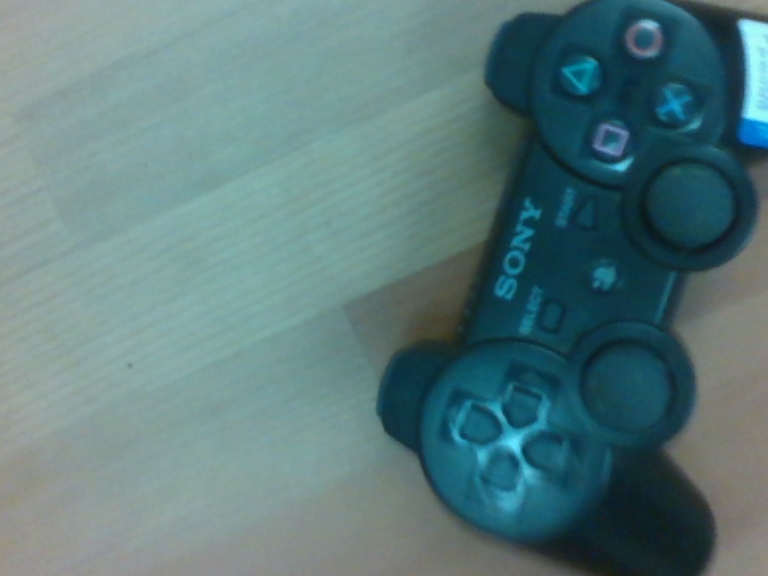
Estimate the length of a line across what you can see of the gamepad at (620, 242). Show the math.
True span: about 13.4 cm
Edge pixels: (519, 541), (702, 4)
Span in the image = sqrt((702 - 519)^2 + (541 - 4)^2) = 567 px
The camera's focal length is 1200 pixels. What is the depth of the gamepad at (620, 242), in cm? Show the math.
Depth = focal length * true span / span in the image = 1200 * 13.4 / 567 = 28.4 cm
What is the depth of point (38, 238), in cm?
33.2
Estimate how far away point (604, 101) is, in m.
0.28
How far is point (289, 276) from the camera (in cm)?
32.8
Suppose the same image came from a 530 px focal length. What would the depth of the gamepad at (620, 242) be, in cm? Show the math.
Depth = focal length * true span / span in the image = 530 * 13.4 / 567 = 12.5 cm
